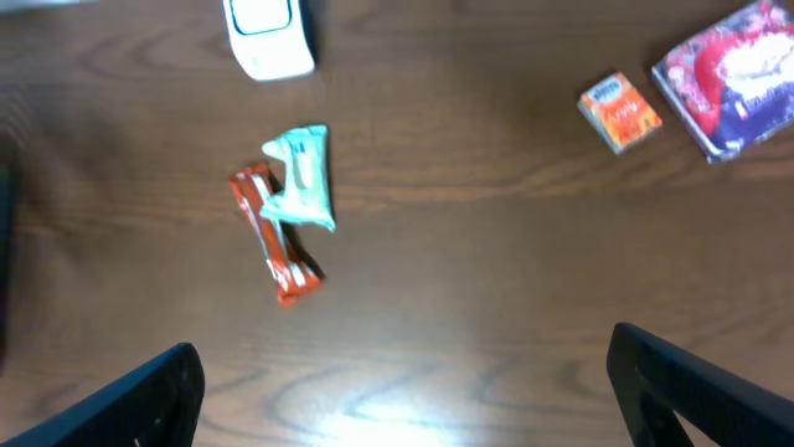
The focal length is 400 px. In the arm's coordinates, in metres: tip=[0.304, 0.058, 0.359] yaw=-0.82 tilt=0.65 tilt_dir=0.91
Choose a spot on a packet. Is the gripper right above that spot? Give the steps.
Packet: pixel (300, 180)
Where the gripper would land: (435, 322)
Gap right in the image: about -0.148 m
Gap up in the image: about 0.157 m
Image right, in the arm's axes = (cos(yaw), sin(yaw)) = (cos(-0.82), sin(-0.82)) = (0.682, -0.731)
Image up, in the arm's axes = (-sin(yaw), cos(yaw)) = (0.731, 0.682)
Move = gap right * image right + gap up * image up = -0.148 * (0.682, -0.731) + 0.157 * (0.731, 0.682) = (0.014, 0.215) m
Goal = tip + move = (0.304, 0.058) + (0.014, 0.215) = (0.318, 0.273) m
Distance to move = sqrt(0.014^2 + 0.215^2) = 0.215 m
Lined up (within 0.02 m)? 0.215 >= 0.02, so no
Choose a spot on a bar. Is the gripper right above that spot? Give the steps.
Bar: pixel (276, 242)
Where the gripper would land: (435, 322)
Gap right in the image: about -0.175 m
Gap up in the image: about 0.087 m
Image right, in the arm's axes = (cos(yaw), sin(yaw)) = (cos(-0.82), sin(-0.82)) = (0.682, -0.731)
Image up, in the arm's axes = (-sin(yaw), cos(yaw)) = (0.731, 0.682)
Move = gap right * image right + gap up * image up = -0.175 * (0.682, -0.731) + 0.087 * (0.731, 0.682) = (-0.056, 0.187) m
Goal = tip + move = (0.304, 0.058) + (-0.056, 0.187) = (0.248, 0.245) m
Distance to move = sqrt((-0.056)^2 + 0.187^2) = 0.195 m
Lined up (within 0.02 m)? 0.195 >= 0.02, so no
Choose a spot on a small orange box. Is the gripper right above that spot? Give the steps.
Small orange box: pixel (620, 113)
Where the gripper would land: (435, 322)
Gap right in the image: about 0.207 m
Gap up in the image: about 0.223 m
Image right, in the arm's axes = (cos(yaw), sin(yaw)) = (cos(-0.82), sin(-0.82)) = (0.682, -0.731)
Image up, in the arm's axes = (-sin(yaw), cos(yaw)) = (0.731, 0.682)
Move = gap right * image right + gap up * image up = 0.207 * (0.682, -0.731) + 0.223 * (0.731, 0.682) = (0.304, 0.001) m
Goal = tip + move = (0.304, 0.058) + (0.304, 0.001) = (0.608, 0.059) m
Distance to move = sqrt(0.304^2 + 0.001^2) = 0.304 m
Lined up (within 0.02 m)? 0.304 >= 0.02, so no
